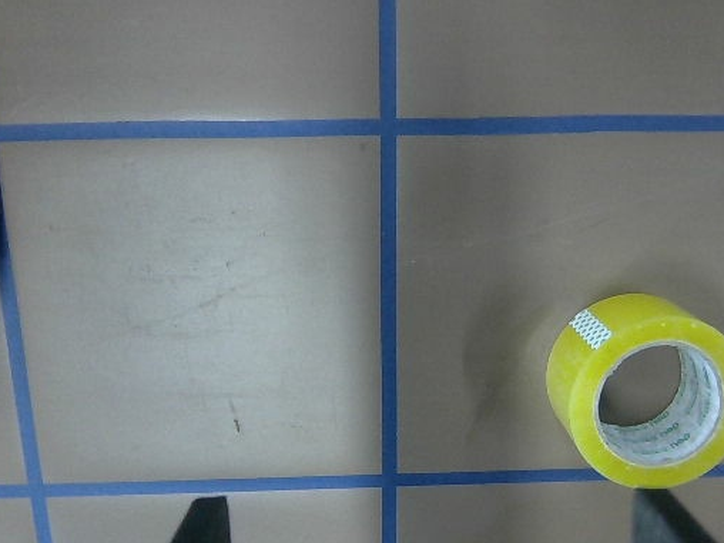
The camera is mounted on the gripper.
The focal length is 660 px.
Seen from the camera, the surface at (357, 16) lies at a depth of 38.0cm.
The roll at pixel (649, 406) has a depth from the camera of 44.5cm.
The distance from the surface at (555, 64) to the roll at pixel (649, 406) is 23.7cm.
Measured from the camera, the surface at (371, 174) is 40.2cm away.
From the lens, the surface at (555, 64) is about 38.7cm away.
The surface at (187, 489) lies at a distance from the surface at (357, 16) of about 32.7cm.
